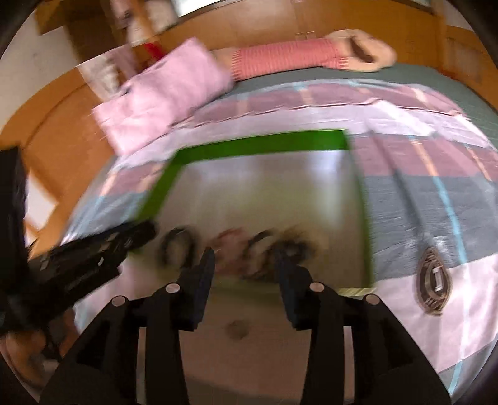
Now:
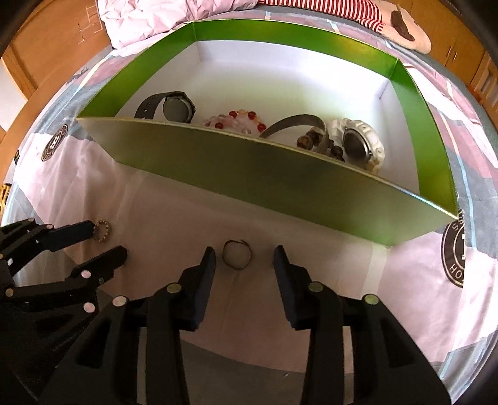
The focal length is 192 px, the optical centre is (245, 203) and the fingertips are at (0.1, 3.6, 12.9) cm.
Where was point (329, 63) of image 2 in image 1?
[293, 157]
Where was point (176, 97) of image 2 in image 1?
[182, 231]
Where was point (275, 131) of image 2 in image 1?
[254, 242]
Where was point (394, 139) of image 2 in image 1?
[349, 213]
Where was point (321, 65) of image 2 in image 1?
[288, 161]
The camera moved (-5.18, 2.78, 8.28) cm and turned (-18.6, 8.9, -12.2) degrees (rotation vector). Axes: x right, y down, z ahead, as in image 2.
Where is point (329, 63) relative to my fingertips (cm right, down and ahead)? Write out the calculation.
Same point in image 1: (293, 157)
Lens distortion: too large to triangulate
Depth ≈ 17.3 cm
Right of the camera ≈ 10.4 cm
Down from the camera ≈ -17.2 cm
From the fingertips = (right, down, depth) − fingertips = (10.4, -17.2, 17.3) − (0.1, 3.6, 12.9) = (10.3, -20.8, 4.4) cm
Between the fingers? no
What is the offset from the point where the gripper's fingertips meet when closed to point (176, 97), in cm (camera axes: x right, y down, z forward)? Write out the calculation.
Same point in image 1: (182, 231)
Lens distortion: too large to triangulate
Depth ≈ 14.5 cm
Right of the camera ≈ -6.2 cm
Down from the camera ≈ -9.4 cm
From the fingertips = (right, down, depth) − fingertips = (-6.2, -9.4, 14.5) − (0.1, 3.6, 12.9) = (-6.3, -13.0, 1.6) cm
Between the fingers? no
